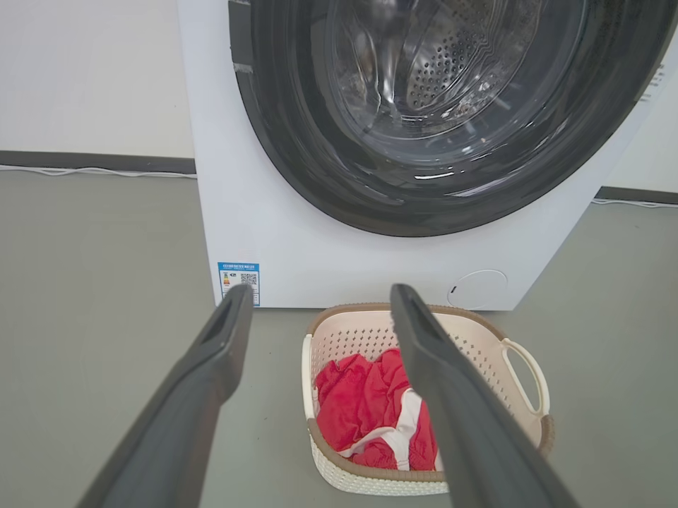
Query: Could you estimate how far pixel column 535, row 64 is from the camera?
1) 41.6 centimeters
2) 334.3 centimeters
3) 83.4 centimeters
4) 167.0 centimeters
Result: 1)
Query: Pixel column 274, row 74 is how far from the camera?
1) 75.2 centimeters
2) 36.6 centimeters
3) 154.4 centimeters
Result: 2)
Query: how far pixel column 274, row 74 from pixel column 664, row 179
1) 314.0 centimeters
2) 480.3 centimeters
3) 134.2 centimeters
4) 205.3 centimeters
Result: 3)
Query: What's nearer the camera in this picture, pixel column 552, row 134 or pixel column 664, row 179?
1) pixel column 664, row 179
2) pixel column 552, row 134
Result: 2)
